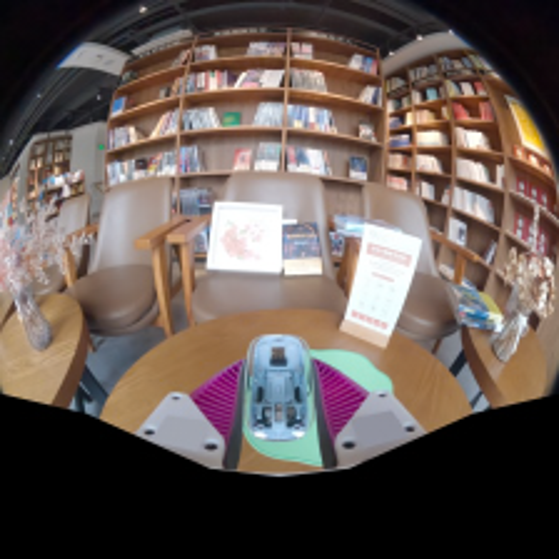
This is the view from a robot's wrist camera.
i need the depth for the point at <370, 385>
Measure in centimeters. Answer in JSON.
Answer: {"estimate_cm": 29.8}
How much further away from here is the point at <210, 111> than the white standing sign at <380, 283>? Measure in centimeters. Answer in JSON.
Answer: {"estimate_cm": 97.6}
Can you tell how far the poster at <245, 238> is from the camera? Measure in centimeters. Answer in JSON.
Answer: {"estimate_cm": 86.9}
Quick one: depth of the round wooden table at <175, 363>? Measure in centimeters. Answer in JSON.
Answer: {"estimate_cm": 31.8}
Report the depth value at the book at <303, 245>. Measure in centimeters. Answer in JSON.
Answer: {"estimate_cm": 88.1}
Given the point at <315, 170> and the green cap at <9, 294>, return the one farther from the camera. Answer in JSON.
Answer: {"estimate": null}
